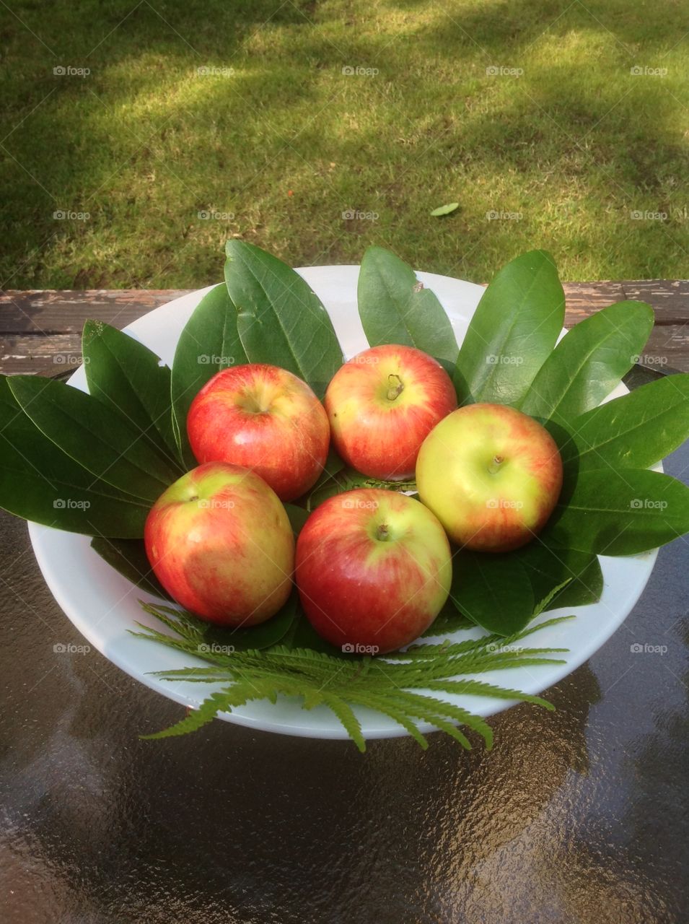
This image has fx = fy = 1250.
[request] Can you estimate how far the apple located at (x=372, y=569) is from the green leaf located at (x=203, y=356)? Answer in cm. No need to be exact. Number only.
[reply] 18
[request] Can you estimate how far the white bowl located at (x=121, y=603) is from the spot at (x=348, y=278)? Answer in cm. No need to be exact. Number only.
[reply] 28
[request] Can you estimate how far the spot at (x=517, y=510) is from the spot at (x=264, y=639)? Answer in cm. No need to be exact. Number only.
[reply] 14
[request] Please verify whether the lens is less than 100 cm from the white bowl.
[reply] yes
